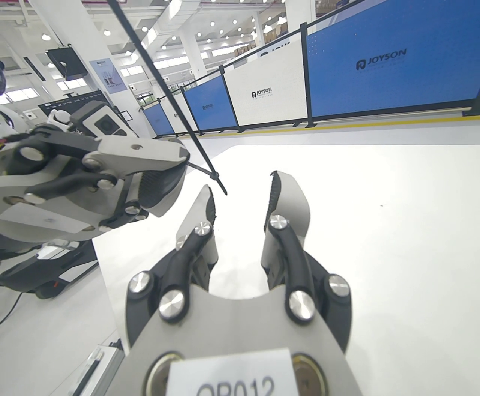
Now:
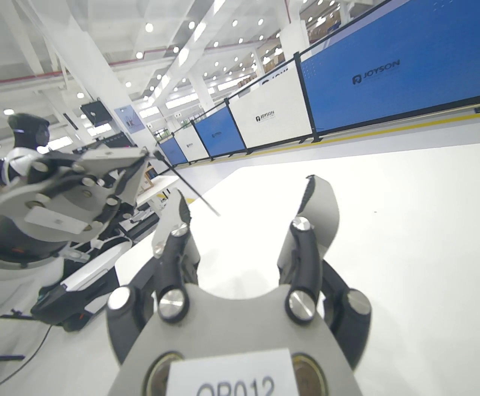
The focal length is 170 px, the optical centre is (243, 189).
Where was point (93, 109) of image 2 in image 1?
[63, 57]
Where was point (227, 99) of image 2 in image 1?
[222, 67]
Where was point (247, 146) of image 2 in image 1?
[240, 123]
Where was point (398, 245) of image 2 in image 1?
[409, 242]
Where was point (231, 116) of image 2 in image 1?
[226, 88]
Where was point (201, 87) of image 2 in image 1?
[193, 50]
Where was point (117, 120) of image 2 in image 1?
[93, 75]
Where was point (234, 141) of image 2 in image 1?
[226, 117]
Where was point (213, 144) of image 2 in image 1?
[203, 117]
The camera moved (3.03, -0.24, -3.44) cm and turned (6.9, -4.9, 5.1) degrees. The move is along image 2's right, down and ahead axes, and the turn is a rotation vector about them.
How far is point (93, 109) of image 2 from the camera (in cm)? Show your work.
In image 1: (63, 57)
Lens distortion: too large to triangulate
Depth: about 454.4 cm
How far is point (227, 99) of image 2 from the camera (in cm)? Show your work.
In image 1: (222, 67)
Lens distortion: small
With the camera's turn undone = (222, 67) rotated by (-6.9, 4.9, -5.1) degrees = (229, 98)
Disparity in x = 229 - 227 = 2 px, too small to triangulate
Depth: about 299.8 cm
